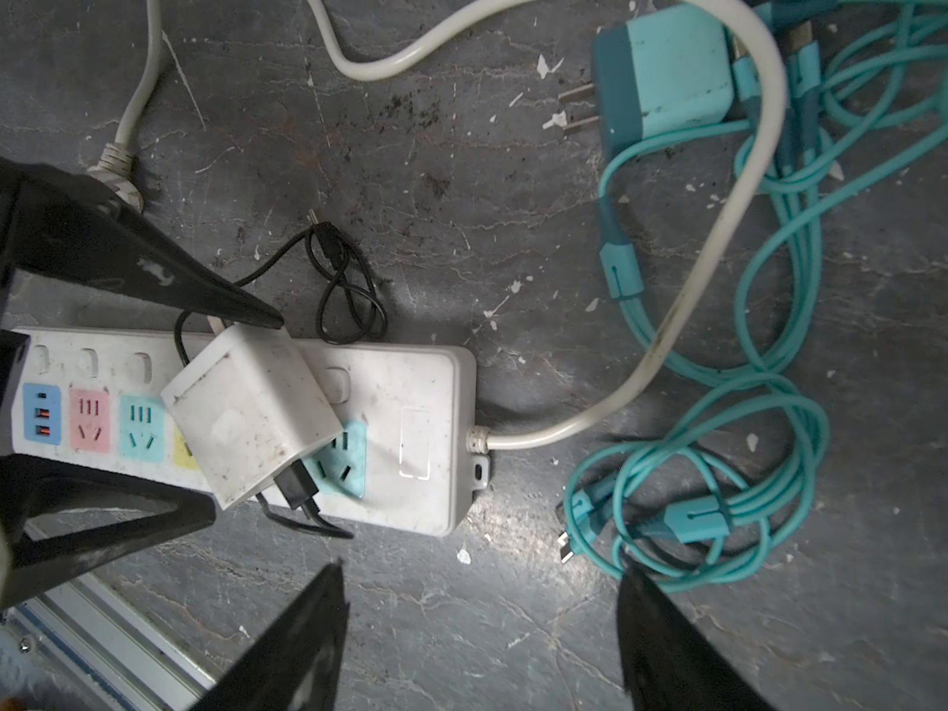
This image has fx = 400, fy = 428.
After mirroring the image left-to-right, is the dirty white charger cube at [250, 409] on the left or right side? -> right
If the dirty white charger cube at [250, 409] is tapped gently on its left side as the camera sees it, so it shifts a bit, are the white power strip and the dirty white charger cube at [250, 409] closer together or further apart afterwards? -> closer together
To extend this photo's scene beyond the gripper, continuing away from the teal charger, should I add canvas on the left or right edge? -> left
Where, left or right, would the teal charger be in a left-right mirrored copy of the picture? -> left
